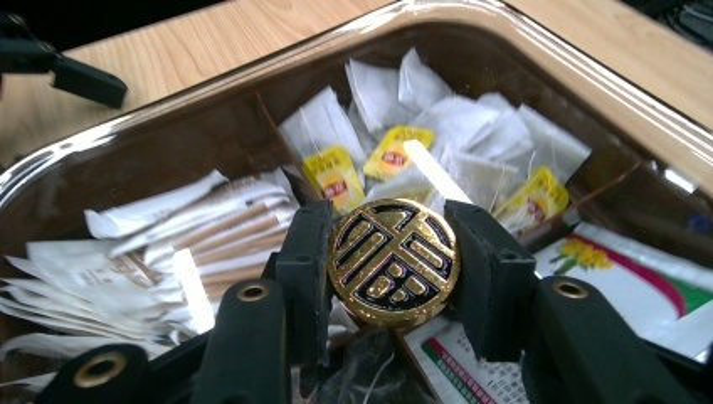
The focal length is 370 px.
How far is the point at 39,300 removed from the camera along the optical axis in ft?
0.450

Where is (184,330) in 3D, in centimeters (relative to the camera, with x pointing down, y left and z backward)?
(4.4, 5.9, -12.4)

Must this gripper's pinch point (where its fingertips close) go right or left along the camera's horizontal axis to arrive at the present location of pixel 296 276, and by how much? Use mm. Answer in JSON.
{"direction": "left", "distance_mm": 20}

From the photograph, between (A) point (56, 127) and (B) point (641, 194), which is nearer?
(B) point (641, 194)

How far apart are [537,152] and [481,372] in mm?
103

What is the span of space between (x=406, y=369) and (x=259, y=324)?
0.076 m

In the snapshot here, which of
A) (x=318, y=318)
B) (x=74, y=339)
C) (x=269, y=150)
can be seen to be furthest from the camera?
(x=269, y=150)

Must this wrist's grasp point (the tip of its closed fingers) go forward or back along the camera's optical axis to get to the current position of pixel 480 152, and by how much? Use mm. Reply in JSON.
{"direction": "forward", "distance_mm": 52}

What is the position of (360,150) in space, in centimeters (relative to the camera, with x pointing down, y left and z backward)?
(-2.5, -0.2, -18.2)

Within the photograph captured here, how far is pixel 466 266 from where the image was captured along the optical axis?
0.083 meters

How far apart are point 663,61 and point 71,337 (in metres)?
0.392

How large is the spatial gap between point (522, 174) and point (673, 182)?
0.180 feet

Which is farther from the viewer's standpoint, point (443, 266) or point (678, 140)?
point (678, 140)

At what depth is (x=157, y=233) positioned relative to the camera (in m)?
0.166

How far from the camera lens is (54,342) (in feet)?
0.421

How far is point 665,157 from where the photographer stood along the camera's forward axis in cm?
14.6

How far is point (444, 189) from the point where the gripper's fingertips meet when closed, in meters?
0.056

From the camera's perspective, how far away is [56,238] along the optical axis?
0.548ft

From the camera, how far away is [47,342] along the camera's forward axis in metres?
0.128

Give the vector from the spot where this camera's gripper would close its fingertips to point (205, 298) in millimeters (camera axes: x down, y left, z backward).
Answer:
(30, 65, -24)

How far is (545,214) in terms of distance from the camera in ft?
0.552

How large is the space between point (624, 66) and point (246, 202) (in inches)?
11.38

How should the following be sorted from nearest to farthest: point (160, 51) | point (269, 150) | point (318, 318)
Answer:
point (318, 318) → point (269, 150) → point (160, 51)

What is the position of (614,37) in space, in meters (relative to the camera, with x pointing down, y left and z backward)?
(-0.131, -0.206, -0.289)

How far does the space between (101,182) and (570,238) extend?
22.0 centimetres

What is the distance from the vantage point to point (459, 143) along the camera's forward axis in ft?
0.540
